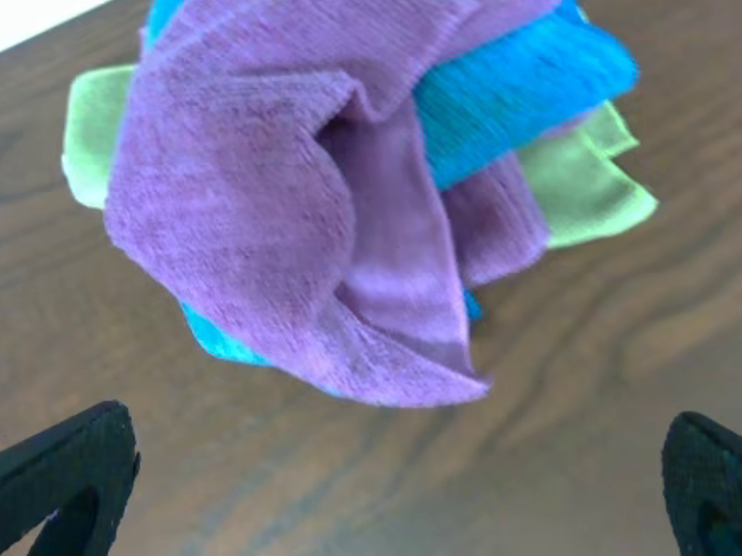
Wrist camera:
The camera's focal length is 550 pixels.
Q: how far left-right is the purple cloth at x=274, y=211 relative to the hand
A: Left: 4.2 cm
Q: What's the image-vertical offset of the purple cloth at x=274, y=211 from the gripper's line in the wrist camera?
A: Up: 0.6 cm
Q: What advance is still needed to bring the fingertips level with the purple cloth at x=274, y=211?
A: 10.3 cm
